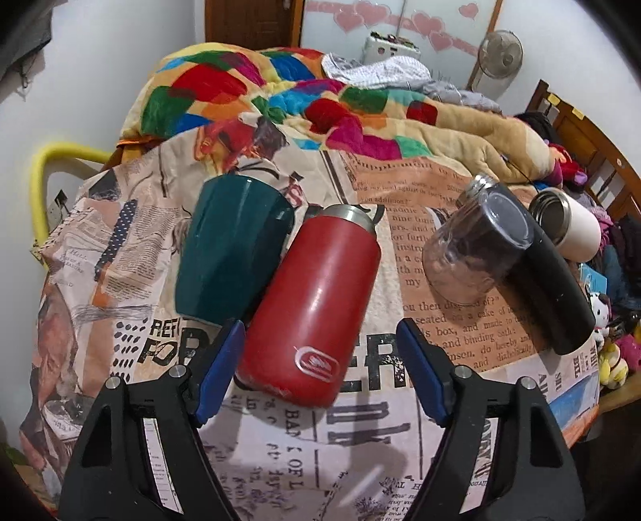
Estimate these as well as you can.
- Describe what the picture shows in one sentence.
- An open black gripper with blue pads points at several cups and flasks lying on a newspaper-print cloth, with a colourful blanket and a standing fan behind them.
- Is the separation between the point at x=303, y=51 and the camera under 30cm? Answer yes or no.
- No
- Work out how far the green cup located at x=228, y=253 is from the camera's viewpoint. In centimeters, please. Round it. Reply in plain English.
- The green cup located at x=228, y=253 sits about 13cm away.
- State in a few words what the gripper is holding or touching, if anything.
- Nothing, the gripper is empty
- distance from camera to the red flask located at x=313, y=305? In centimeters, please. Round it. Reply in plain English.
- It's 12cm away.
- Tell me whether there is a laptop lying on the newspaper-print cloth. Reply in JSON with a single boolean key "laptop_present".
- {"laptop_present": false}
